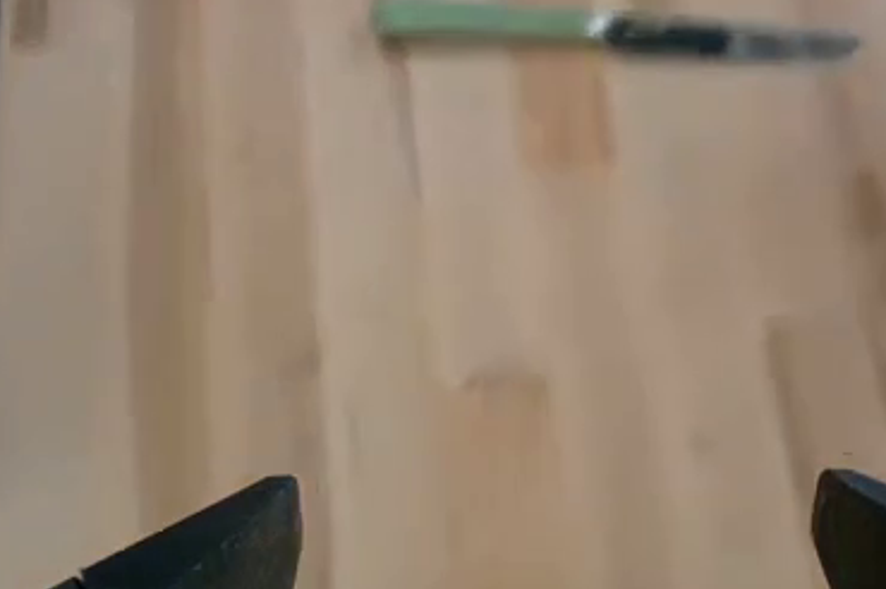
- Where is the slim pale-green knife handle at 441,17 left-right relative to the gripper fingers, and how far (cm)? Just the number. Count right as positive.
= -3.9
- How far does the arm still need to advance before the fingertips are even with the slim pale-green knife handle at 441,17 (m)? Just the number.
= 0.289
